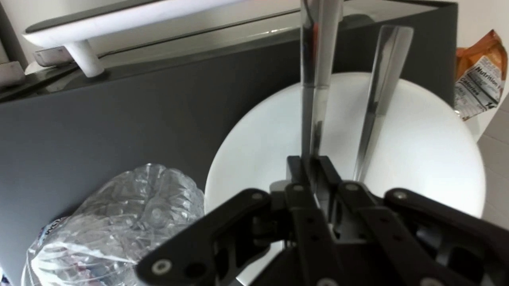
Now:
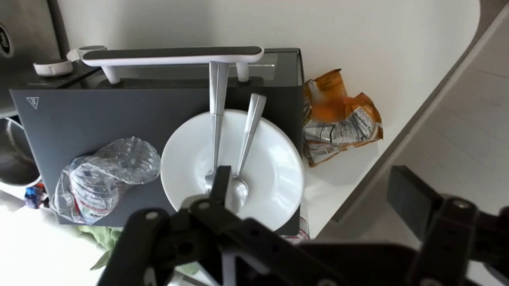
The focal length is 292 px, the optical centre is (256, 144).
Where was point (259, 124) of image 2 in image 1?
[395, 92]
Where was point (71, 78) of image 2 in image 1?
[21, 87]
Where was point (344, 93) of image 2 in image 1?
hidden
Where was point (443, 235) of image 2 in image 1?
on the gripper
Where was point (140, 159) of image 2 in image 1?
[169, 206]
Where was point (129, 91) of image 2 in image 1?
[125, 81]
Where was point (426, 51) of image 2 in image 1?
out of view
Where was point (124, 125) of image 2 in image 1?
[125, 148]
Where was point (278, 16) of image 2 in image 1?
out of view
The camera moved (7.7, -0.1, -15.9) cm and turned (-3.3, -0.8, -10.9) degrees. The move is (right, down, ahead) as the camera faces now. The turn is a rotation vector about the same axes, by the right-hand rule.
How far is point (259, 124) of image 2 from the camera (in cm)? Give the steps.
In image 1: (395, 92)
Lens distortion: small
With the camera's turn undone = (395, 92) rotated by (3.3, 0.8, 10.9) degrees = (410, 102)
Disparity in x = 410 − 259 = 151 px
Pixels from centre = 410 − 256 = 154 px
Depth = (focal length × move right − pixels from centre × move ahead) / disparity = (292 × 7.7 − 154 × (-15.9)) / 151 = (2248.4 − (-2448.6)) / 151 = 4697 / 151 = 31.1 cm
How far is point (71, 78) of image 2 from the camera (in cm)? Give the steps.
In image 1: (21, 87)
Lens distortion: small
With the camera's turn undone = (21, 87) rotated by (3.3, 0.8, 10.9) degrees = (40, 27)
Disparity in y = 27 − 78 = -51 px
Pixels from centre = 27 − 144 = -117 px
Depth = (focal length × move down − pixels from centre × move ahead) / disparity = (292 × (-0.1) − (-117) × (-15.9)) / (-51) = (-29.2 − 1860.3) / (-51) = -1889.5 / (-51) = 37.0 cm
